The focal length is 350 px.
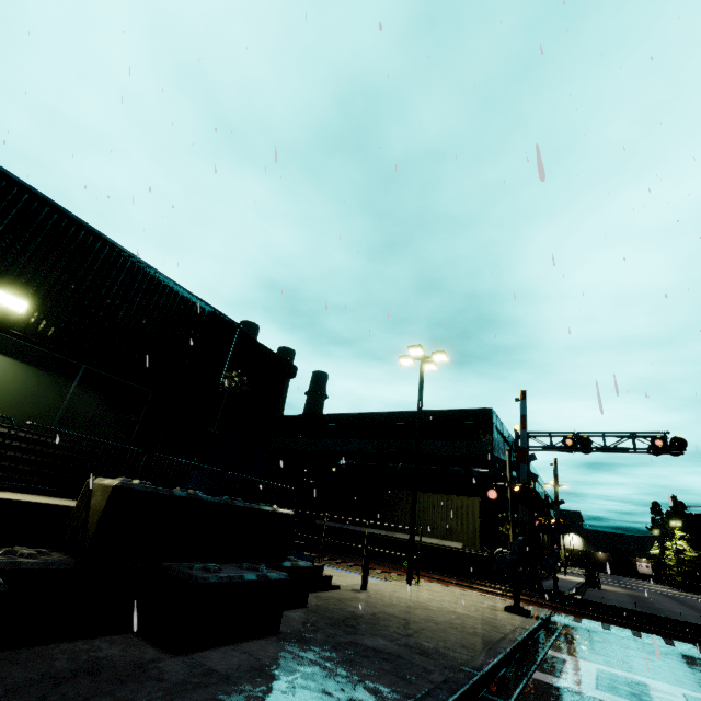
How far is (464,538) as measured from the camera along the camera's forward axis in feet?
62.8

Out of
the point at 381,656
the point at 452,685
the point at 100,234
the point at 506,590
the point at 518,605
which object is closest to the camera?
the point at 452,685

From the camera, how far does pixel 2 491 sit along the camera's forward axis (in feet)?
19.3

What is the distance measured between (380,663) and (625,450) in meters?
21.7

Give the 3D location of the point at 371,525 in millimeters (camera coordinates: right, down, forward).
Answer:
(1350, 11044, 22156)

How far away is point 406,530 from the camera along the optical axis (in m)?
20.9

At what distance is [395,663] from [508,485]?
29.9ft

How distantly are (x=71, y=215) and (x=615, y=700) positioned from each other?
13.4m

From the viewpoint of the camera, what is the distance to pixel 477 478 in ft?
76.1

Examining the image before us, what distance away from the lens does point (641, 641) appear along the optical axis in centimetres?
1097

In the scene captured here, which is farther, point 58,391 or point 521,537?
point 521,537

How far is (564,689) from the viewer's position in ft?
20.2

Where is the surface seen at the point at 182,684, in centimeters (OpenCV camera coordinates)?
(-178, 353, 371)

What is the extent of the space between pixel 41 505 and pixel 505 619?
11483mm

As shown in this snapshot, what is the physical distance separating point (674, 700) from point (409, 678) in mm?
5809

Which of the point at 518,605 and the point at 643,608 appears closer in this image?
the point at 518,605

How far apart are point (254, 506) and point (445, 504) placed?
16.5 metres

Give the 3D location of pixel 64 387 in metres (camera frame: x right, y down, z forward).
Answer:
(-5.61, 0.72, 6.87)

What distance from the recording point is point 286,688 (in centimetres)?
398

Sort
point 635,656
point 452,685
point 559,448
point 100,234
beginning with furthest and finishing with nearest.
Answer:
point 559,448 → point 635,656 → point 100,234 → point 452,685

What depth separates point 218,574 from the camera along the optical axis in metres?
5.09

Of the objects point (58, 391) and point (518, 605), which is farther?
point (518, 605)

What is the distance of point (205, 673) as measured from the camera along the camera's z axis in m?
4.03
